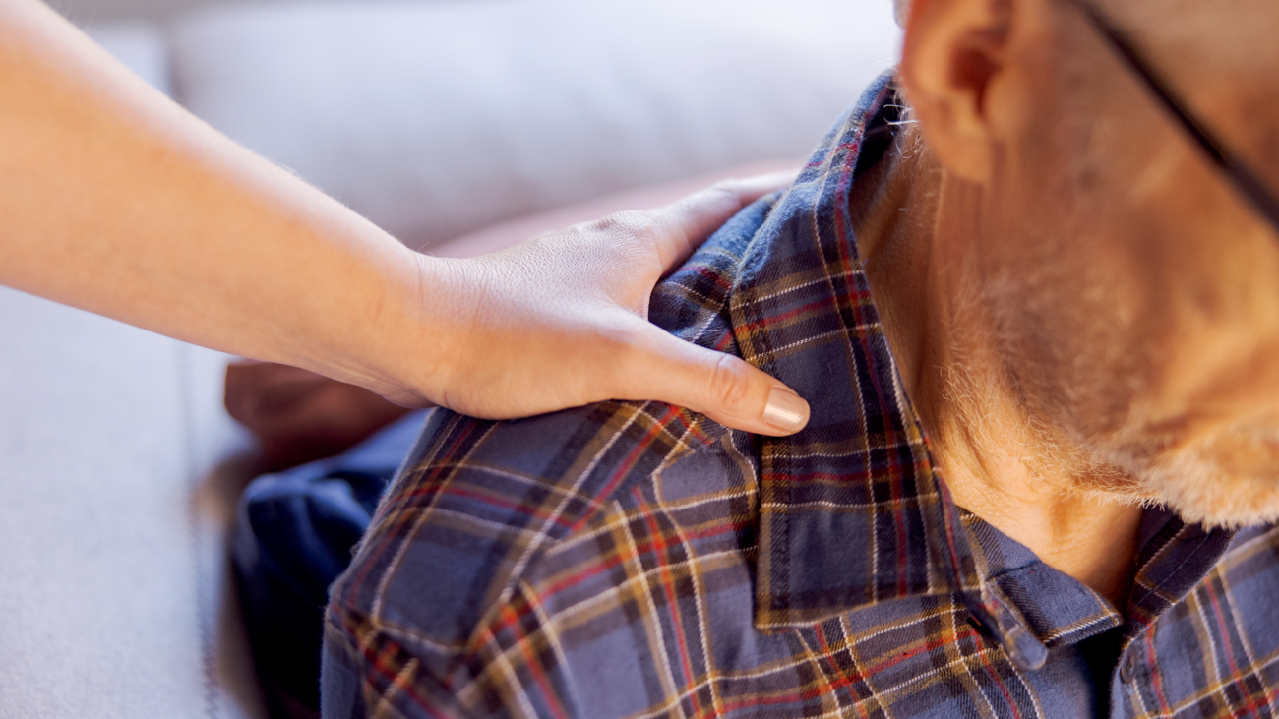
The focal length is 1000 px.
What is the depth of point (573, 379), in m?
0.308
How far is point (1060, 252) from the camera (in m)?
0.290
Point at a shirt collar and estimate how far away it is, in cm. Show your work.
Location: (879, 442)
Opposite edges: (766, 221), (1027, 667)
Size in pixels = sqrt((1027 - 766)^2 + (667 - 221)^2) = 517 px
True size ≈ 17.0 cm
Distance = focal length * true size / size in pixels = 1000 * 17.0 / 517 = 32.9 cm
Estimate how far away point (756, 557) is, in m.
0.325
